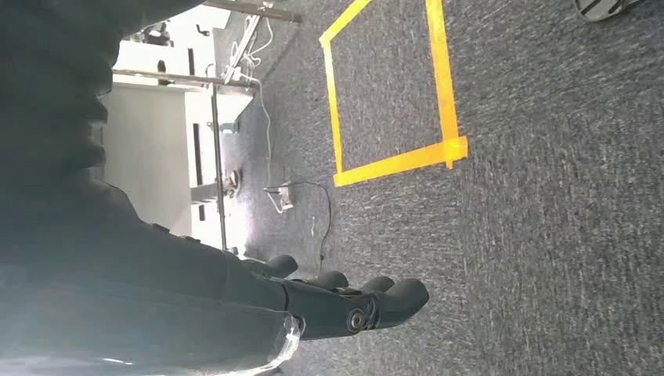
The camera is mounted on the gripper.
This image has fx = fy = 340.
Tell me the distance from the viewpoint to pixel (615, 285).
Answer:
0.337 metres
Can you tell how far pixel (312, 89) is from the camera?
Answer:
0.887 metres
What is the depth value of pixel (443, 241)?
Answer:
0.531 metres
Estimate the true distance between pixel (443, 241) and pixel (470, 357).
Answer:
0.173 metres
